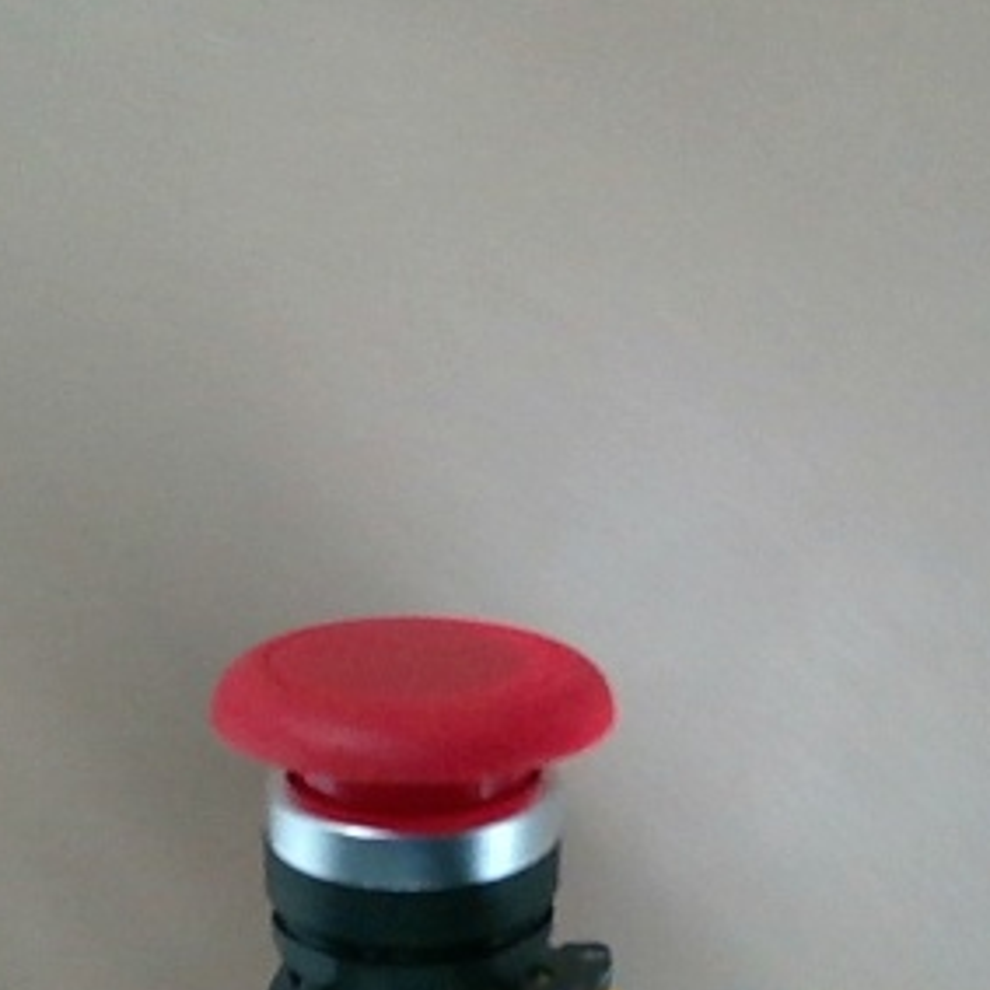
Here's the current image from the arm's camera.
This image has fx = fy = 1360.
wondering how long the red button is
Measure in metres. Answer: 0.04 meters
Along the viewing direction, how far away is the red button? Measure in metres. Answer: 0.12 meters
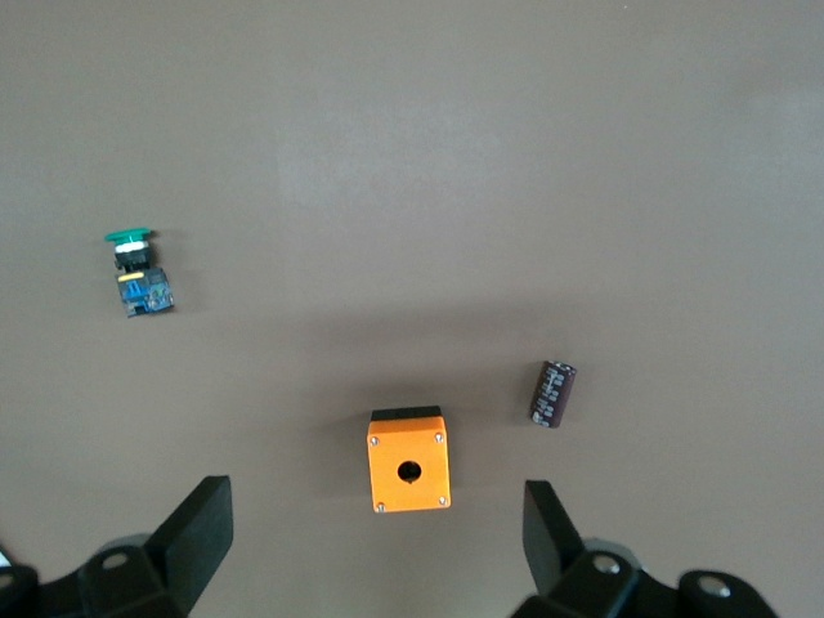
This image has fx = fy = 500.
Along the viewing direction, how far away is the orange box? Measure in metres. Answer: 0.46 meters
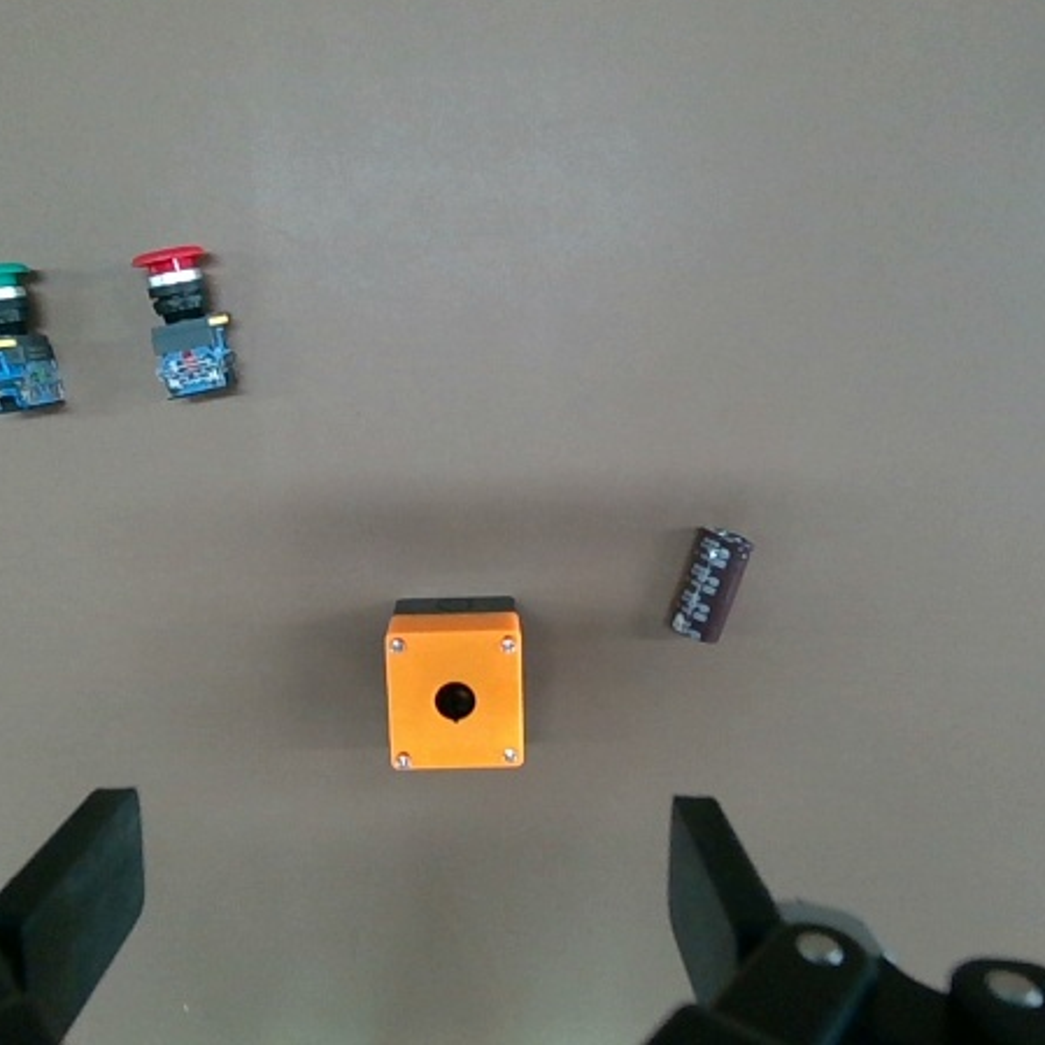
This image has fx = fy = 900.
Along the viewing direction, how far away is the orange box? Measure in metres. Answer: 0.48 meters
